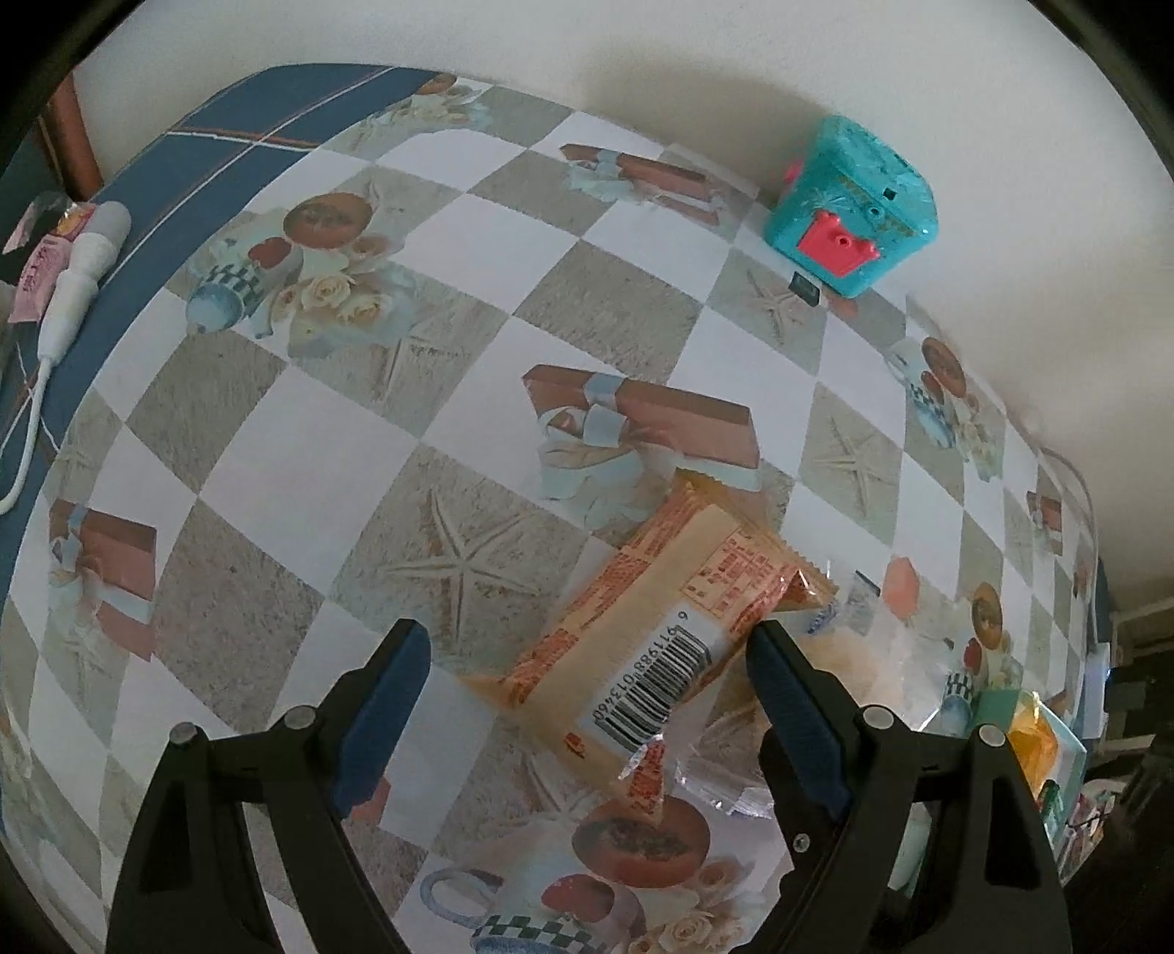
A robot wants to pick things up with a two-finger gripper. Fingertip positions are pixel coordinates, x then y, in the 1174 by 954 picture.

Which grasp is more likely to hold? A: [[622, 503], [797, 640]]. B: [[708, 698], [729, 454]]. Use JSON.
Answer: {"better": "A", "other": "slips"}

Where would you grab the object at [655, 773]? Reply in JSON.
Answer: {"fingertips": [[576, 521], [721, 682]]}

